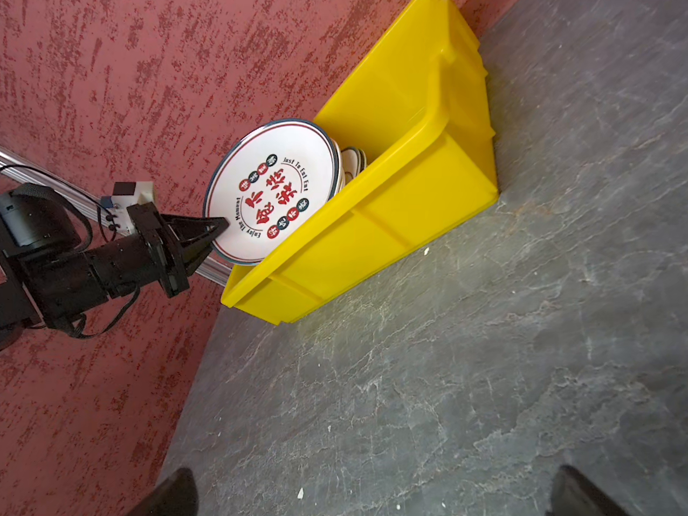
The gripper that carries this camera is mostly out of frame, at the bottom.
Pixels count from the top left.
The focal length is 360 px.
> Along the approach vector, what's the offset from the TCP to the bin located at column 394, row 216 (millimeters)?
249 mm
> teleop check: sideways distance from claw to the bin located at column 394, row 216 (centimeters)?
right 2.7 cm
